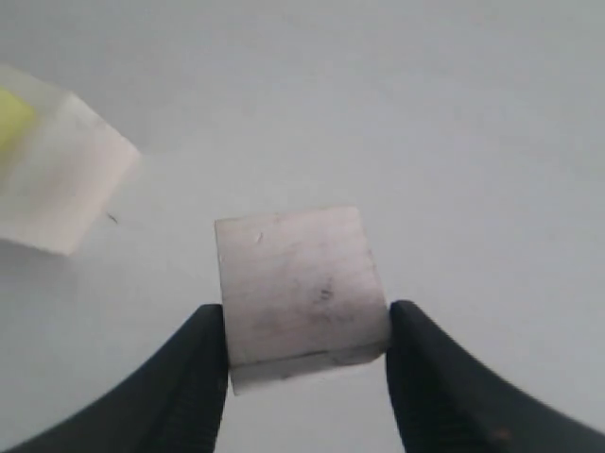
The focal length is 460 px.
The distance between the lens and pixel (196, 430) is 90 mm.
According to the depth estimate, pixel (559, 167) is 276 mm from the camera.
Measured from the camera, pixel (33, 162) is 233 mm away.
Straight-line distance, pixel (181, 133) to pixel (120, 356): 141 mm.
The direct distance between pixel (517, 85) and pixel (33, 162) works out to 280 mm.
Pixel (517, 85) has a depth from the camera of 294 mm.
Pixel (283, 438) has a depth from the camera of 249 mm.
